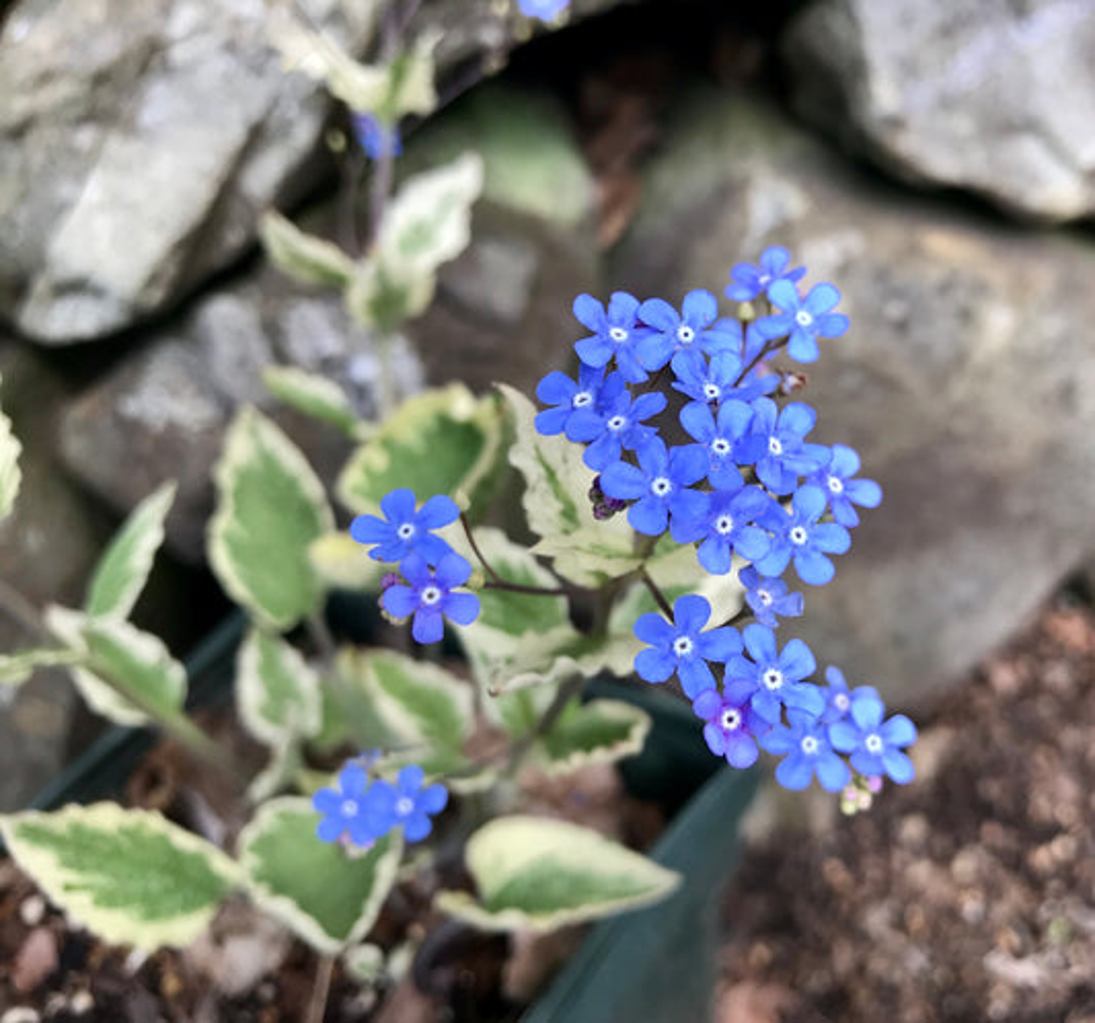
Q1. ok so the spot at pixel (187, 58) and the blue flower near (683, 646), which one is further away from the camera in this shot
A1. spot at pixel (187, 58)

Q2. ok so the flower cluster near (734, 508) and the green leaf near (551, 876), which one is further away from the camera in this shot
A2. green leaf

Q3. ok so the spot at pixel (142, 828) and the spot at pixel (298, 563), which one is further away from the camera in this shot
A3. spot at pixel (298, 563)

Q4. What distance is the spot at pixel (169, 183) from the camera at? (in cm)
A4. 18.6

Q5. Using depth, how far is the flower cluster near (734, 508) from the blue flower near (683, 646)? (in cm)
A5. 1.0

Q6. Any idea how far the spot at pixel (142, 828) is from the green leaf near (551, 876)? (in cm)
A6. 3.9

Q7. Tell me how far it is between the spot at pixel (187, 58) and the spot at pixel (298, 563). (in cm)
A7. 5.7

